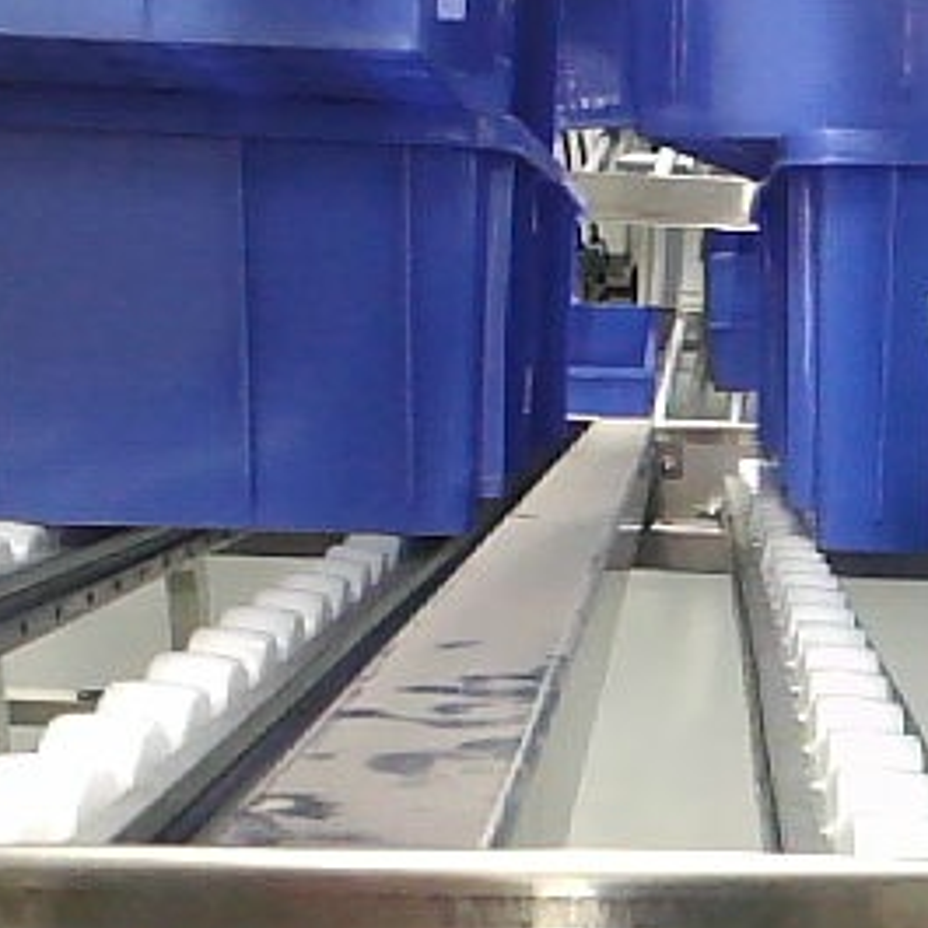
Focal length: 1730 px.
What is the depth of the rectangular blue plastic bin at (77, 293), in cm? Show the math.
Actual span ≈ 16.5 cm
Opposite edges: (71, 520), (84, 97)
Apparent span = √((84 - 71)² + (520 - 97)²) = 423 px
Depth = focal length · actual span / apparent span = 1730 · 16.5 / 423 = 67.5 cm
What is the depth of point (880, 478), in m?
0.702
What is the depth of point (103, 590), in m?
0.716
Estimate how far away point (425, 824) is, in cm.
27.9
